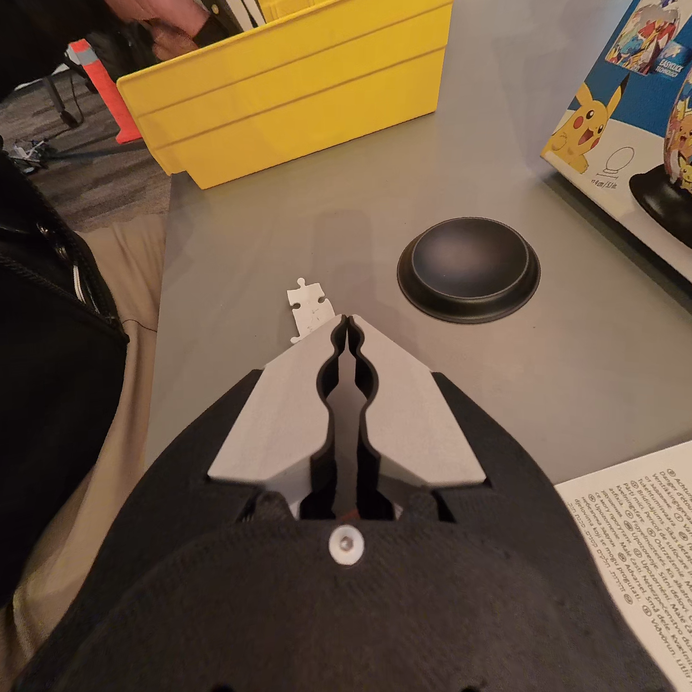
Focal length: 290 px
Pixel (x=531, y=378) and pixel (x=383, y=108): which is further from the camera? Answer: pixel (x=383, y=108)
For pixel (x=156, y=179) and pixel (x=268, y=158), whose distance to the camera is larger? Answer: pixel (x=156, y=179)
Could you figure out which of pixel (x=469, y=491) and pixel (x=152, y=409) is farther away? Answer: pixel (x=152, y=409)
Where along the depth axis is pixel (x=447, y=473), counting from the camera (mm)? Number only. Answer: 65
Estimate the true distance between pixel (x=268, y=158) and pixel (x=383, y=108). Use mm. Number only. Answer: 125
